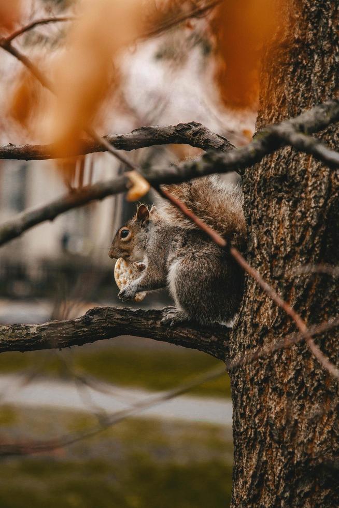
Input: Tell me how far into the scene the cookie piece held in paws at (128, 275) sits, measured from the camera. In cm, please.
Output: 127.7cm
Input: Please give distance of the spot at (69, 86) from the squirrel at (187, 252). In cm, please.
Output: 58.9cm
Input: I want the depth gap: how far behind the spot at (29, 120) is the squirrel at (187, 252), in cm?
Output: 52.4cm
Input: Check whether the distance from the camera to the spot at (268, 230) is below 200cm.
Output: yes
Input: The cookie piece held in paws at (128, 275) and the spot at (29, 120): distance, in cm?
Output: 68.9cm
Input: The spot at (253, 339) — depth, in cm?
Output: 89.7cm
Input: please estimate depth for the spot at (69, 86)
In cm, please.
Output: 55.1cm
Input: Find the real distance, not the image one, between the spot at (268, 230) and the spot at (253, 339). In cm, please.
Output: 11.5cm
